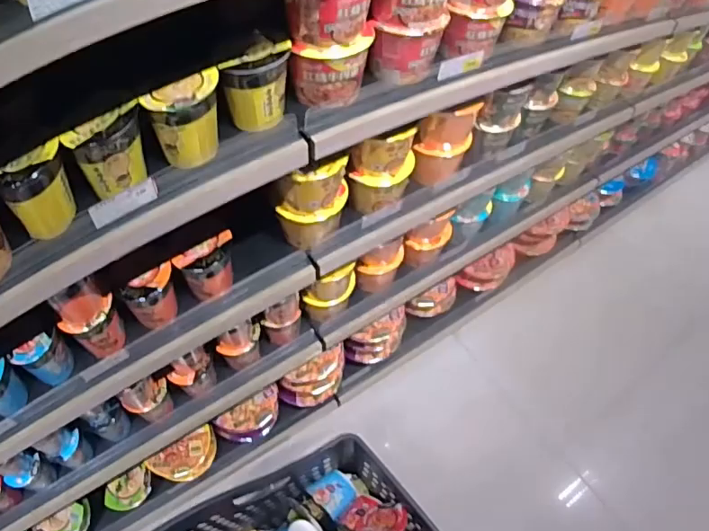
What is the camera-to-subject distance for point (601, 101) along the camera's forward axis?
4.065ft

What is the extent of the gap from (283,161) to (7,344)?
0.495 m

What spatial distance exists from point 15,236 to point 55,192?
0.270ft

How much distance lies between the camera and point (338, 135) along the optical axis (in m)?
0.753

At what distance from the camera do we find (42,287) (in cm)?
65.0

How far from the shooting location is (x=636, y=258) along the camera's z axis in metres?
1.772

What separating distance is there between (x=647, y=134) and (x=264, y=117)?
1.451m

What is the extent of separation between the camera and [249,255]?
947mm

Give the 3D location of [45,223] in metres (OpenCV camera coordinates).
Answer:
(-0.386, -0.053, 0.611)

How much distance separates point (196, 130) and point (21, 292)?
1.017 feet

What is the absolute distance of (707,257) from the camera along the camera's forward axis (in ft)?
5.896

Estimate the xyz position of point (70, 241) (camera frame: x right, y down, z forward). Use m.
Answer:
(-0.364, -0.032, 0.641)

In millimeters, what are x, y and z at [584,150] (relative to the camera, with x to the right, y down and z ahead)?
(613, -318, 1386)

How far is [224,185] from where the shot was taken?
2.360 ft

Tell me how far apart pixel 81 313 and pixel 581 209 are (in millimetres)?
1448

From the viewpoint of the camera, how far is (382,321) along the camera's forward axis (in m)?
1.334

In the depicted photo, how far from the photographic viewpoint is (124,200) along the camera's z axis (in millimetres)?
651
